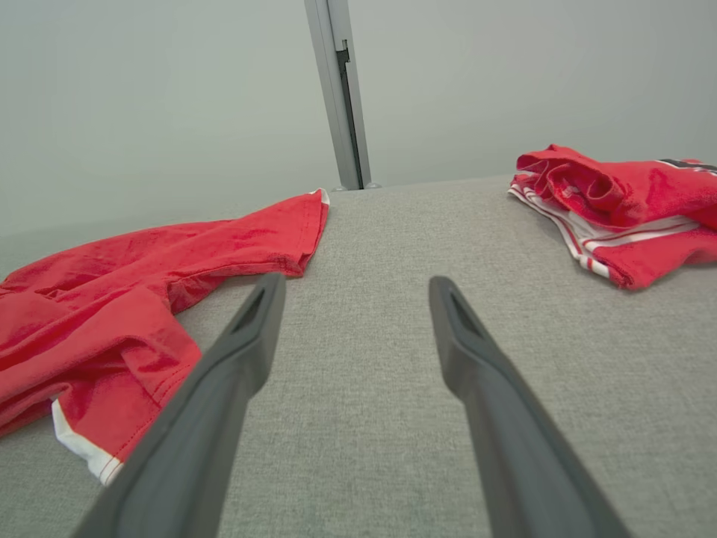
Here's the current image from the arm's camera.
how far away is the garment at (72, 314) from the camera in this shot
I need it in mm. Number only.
257
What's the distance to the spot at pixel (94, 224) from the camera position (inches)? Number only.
20.2
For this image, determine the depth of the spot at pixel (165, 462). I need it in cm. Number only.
5.6
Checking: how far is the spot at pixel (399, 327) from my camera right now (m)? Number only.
0.243
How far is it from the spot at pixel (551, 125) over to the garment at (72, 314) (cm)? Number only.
72.2
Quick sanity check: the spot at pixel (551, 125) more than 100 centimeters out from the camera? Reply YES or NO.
NO
